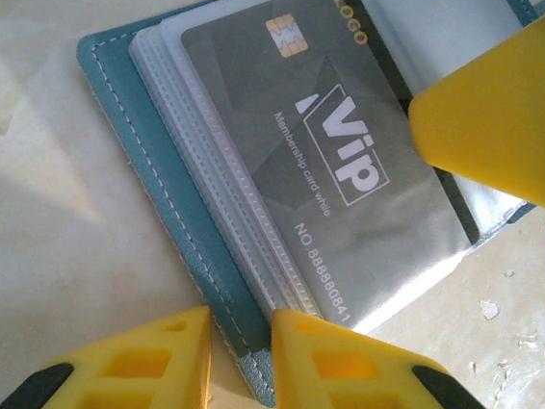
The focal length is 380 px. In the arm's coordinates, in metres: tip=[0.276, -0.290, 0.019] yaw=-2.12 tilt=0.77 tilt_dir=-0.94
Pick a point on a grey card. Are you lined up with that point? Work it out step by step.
Grey card: at (323, 147)
Going straight down, the gripper lands at: (242, 327)
Offset right in the picture ≈ 0.018 m
Offset up in the picture ≈ 0.045 m
Picture right, in the arm's axes = (cos(yaw), sin(yaw)) = (cos(-2.12), sin(-2.12)) = (-0.522, -0.853)
Picture up, in the arm's axes = (-sin(yaw), cos(yaw)) = (0.853, -0.522)
Move = offset right * picture right + offset up * picture up = 0.018 * (-0.522, -0.853) + 0.045 * (0.853, -0.522) = (0.029, -0.039) m
Target = tip + move = (0.276, -0.290) + (0.029, -0.039) = (0.305, -0.329) m
Distance to move = sqrt(0.029^2 + (-0.039)^2) = 0.049 m
Lined up (within 0.02 m)? 0.049 >= 0.02, so no
